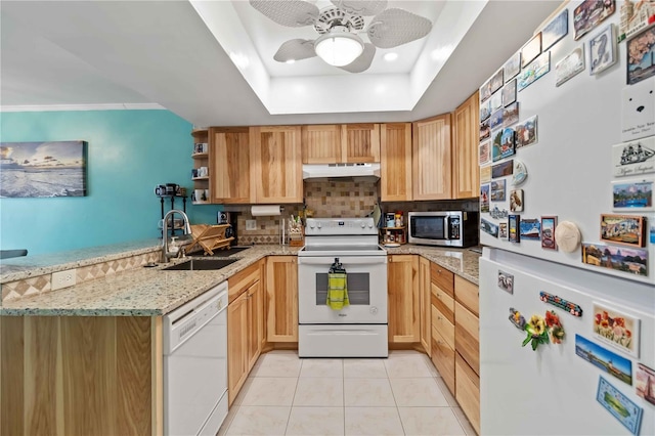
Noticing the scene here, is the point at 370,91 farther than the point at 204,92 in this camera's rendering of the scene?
Yes

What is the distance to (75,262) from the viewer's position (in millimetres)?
1345

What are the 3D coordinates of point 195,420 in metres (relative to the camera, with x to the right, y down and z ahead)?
(-0.62, 0.95, 1.22)

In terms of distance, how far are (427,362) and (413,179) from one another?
1683 millimetres

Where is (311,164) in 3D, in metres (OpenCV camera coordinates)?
(-0.16, -0.56, 2.69)

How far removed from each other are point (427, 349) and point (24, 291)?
8.34 feet

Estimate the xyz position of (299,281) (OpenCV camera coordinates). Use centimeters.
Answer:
(-25, 57, 230)

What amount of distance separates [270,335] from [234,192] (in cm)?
145

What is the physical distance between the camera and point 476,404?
1.39 metres

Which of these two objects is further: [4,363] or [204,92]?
[204,92]

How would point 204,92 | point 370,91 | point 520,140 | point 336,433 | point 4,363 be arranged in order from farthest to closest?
point 370,91 → point 204,92 → point 336,433 → point 4,363 → point 520,140

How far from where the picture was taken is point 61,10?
45.9 inches

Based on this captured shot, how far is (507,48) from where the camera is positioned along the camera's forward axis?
4.77ft

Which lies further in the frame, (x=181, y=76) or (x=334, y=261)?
(x=334, y=261)

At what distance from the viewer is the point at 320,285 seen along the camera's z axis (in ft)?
7.54

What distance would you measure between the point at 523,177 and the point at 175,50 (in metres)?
1.79

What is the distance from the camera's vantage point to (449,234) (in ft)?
7.76

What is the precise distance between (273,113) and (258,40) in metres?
0.59

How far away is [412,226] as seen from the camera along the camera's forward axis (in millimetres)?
2625

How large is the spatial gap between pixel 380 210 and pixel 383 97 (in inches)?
43.1

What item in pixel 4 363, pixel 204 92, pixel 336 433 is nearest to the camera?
pixel 4 363

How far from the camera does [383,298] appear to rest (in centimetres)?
227

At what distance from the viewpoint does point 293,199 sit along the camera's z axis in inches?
107
